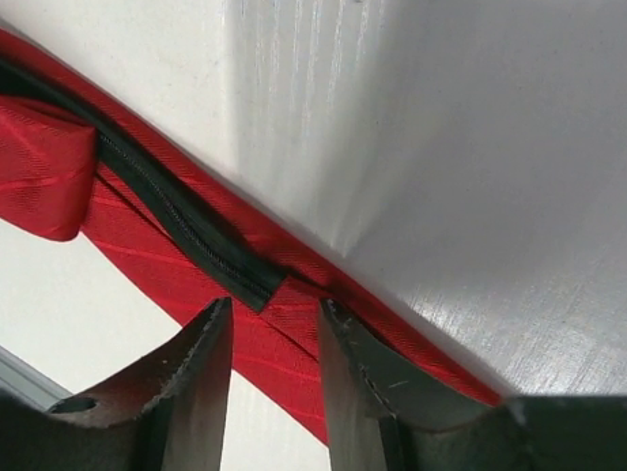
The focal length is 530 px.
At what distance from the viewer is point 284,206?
153 millimetres

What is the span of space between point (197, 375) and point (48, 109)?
0.383 feet

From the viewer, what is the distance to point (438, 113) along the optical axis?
11.8cm

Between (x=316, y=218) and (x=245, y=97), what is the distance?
0.127ft

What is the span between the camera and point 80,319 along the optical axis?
264 mm

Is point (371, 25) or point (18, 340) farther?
point (18, 340)

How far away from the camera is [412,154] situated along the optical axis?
0.412ft

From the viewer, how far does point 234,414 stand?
9.25 inches

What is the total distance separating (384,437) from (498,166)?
7.9 cm

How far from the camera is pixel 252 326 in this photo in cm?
17.2

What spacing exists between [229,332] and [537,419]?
104 millimetres

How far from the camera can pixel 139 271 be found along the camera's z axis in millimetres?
190

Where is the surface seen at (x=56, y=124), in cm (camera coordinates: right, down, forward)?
(-7.9, -3.4, 15.5)

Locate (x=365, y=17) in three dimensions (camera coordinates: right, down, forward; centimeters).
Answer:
(1.1, -4.8, 11.5)

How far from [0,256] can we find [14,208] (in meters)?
0.120

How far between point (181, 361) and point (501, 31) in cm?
8.7

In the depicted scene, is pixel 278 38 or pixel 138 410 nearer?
pixel 138 410

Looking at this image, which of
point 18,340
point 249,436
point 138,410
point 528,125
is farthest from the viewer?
point 18,340

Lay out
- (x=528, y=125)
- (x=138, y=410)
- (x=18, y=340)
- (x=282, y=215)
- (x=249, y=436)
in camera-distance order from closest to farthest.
(x=138, y=410) < (x=528, y=125) < (x=282, y=215) < (x=249, y=436) < (x=18, y=340)

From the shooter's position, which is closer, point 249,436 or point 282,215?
point 282,215

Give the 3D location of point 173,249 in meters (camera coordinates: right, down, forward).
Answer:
(-0.047, 0.005, 0.173)

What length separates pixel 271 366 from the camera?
7.05 inches

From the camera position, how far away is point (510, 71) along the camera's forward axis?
4.21 inches
